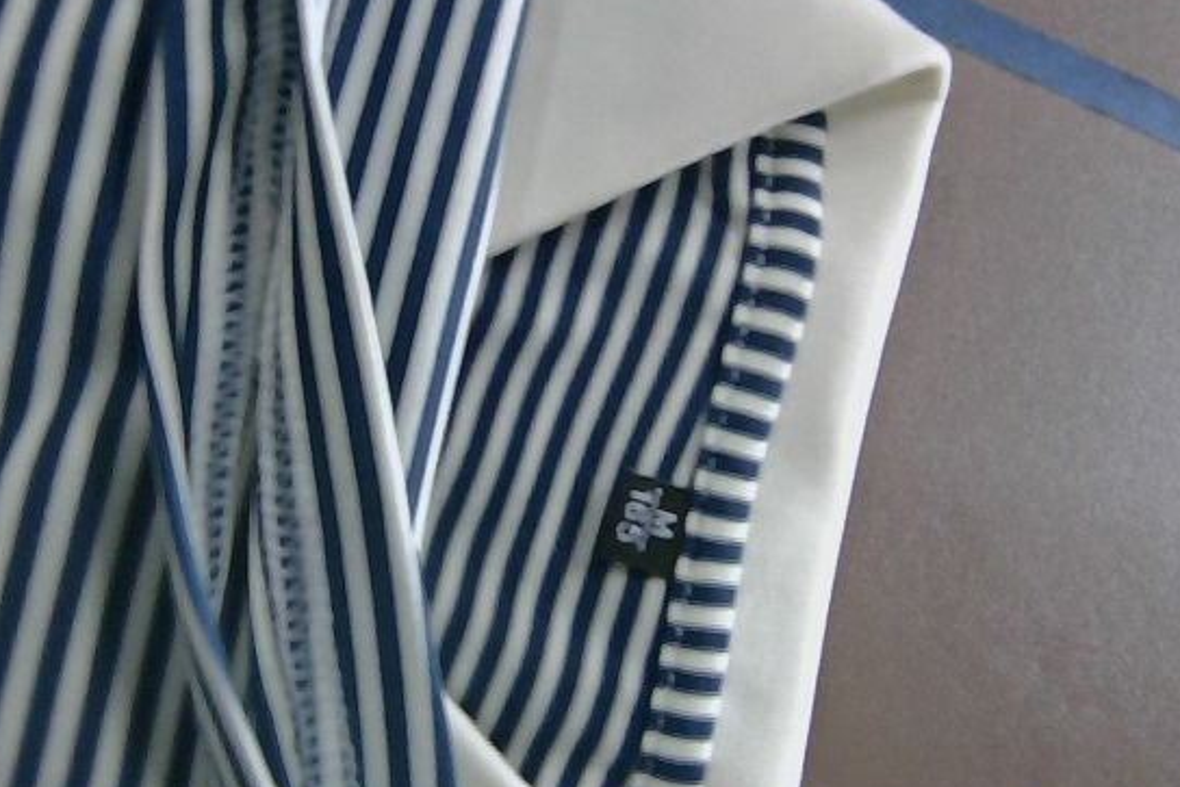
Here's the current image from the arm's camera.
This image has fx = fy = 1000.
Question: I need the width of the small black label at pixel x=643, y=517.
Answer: 1.3cm.

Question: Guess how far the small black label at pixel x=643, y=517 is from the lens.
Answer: 15.6cm.

